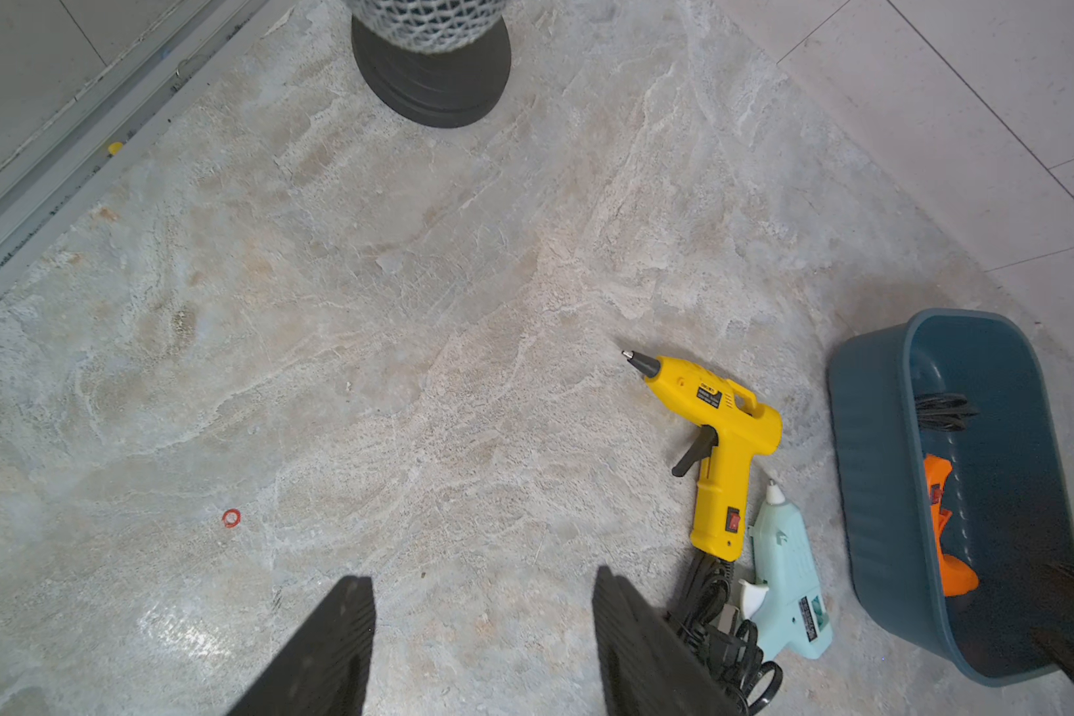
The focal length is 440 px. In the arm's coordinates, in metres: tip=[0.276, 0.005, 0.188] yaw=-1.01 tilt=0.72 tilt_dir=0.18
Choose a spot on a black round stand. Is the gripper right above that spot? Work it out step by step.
Black round stand: at (441, 90)
Going straight down, the gripper lands at: (394, 488)
Error right in the image ≈ 0.020 m
Error up in the image ≈ 0.240 m
Image right, in the arm's axes = (cos(yaw), sin(yaw)) = (cos(-1.01), sin(-1.01)) = (0.532, -0.847)
Image up, in the arm's axes = (-sin(yaw), cos(yaw)) = (0.847, 0.532)
Move = error right × image right + error up × image up = 0.020 × (0.532, -0.847) + 0.240 × (0.847, 0.532) = (0.214, 0.111) m
Target = tip + move = (0.276, 0.005) + (0.214, 0.111) = (0.490, 0.116) m
Distance to move = √(0.214² + 0.111²) = 0.241 m
Lined up (within 0.02 m)? 0.241 ≥ 0.02, so no
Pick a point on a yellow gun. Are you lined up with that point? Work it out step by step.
Yellow gun: at (738, 435)
Going straight down, the gripper lands at: (394, 488)
Error right in the image ≈ 0.238 m
Error up in the image ≈ 0.028 m
Image right, in the arm's axes = (cos(yaw), sin(yaw)) = (cos(-1.01), sin(-1.01)) = (0.532, -0.847)
Image up, in the arm's axes = (-sin(yaw), cos(yaw)) = (0.847, 0.532)
Move = error right × image right + error up × image up = 0.238 × (0.532, -0.847) + 0.028 × (0.847, 0.532) = (0.150, -0.187) m
Target = tip + move = (0.276, 0.005) + (0.150, -0.187) = (0.426, -0.182) m
Distance to move = √(0.150² + (-0.187)²) = 0.240 m
Lined up (within 0.02 m)? 0.240 ≥ 0.02, so no
